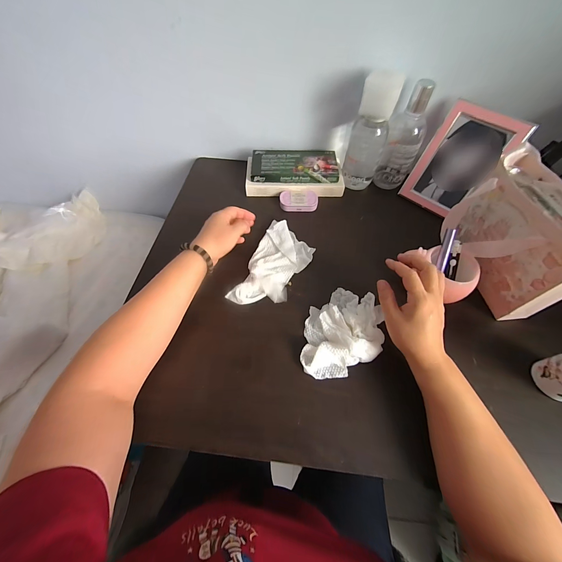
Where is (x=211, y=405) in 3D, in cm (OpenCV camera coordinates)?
(-9.4, 16.9, 34.9)

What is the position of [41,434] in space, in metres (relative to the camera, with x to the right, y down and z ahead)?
(-0.212, 0.135, 0.228)

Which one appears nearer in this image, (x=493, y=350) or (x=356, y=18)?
(x=493, y=350)

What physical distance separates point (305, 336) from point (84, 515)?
29.0cm

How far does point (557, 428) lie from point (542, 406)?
1.12 inches

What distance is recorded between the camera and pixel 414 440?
0.334 meters

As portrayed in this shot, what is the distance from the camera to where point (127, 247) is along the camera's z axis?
0.693 meters

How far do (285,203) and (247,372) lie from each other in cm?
34.3

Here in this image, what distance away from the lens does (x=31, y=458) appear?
0.219 m

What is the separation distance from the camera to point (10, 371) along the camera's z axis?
0.476 m

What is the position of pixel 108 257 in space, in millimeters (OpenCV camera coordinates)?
(-446, -62, 667)

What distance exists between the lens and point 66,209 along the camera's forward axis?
73.5 cm

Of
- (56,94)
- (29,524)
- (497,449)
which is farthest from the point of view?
(56,94)

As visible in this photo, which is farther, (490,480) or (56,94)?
(56,94)

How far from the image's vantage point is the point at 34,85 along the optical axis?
1039 mm

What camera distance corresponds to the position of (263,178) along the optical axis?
54.7 cm

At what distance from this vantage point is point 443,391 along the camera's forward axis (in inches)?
11.90

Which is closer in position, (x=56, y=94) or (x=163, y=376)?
(x=163, y=376)

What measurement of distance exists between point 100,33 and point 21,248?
905 millimetres

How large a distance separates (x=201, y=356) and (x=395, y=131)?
1.820ft

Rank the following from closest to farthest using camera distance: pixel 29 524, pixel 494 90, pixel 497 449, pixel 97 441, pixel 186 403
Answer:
pixel 29 524, pixel 97 441, pixel 497 449, pixel 186 403, pixel 494 90

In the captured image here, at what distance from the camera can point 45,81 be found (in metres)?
1.041

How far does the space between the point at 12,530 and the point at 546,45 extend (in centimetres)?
85.8
